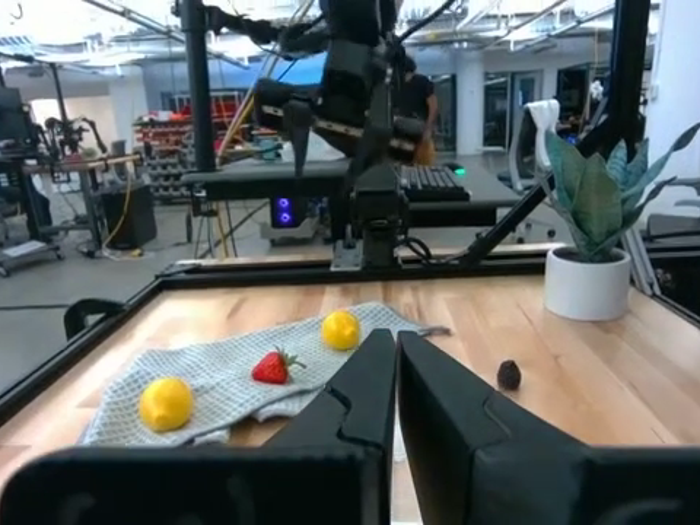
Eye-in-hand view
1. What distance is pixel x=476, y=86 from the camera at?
approximately 418.1 centimetres
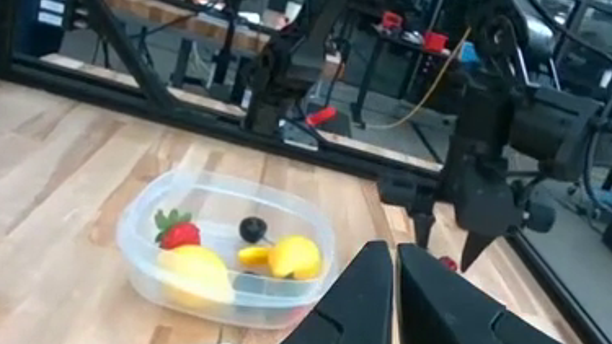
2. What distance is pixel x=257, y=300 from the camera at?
approximately 38.1 centimetres
